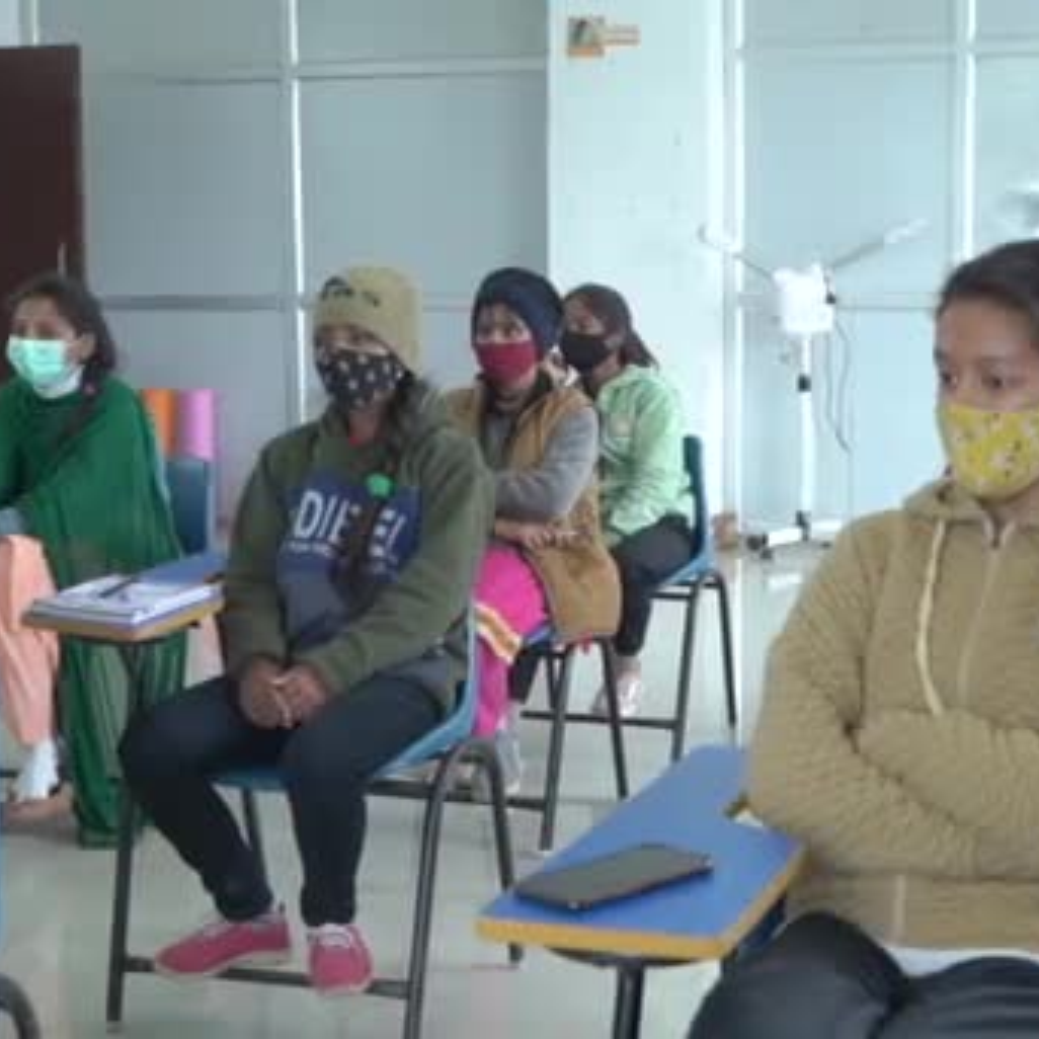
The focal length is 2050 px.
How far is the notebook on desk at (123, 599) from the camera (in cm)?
317.0
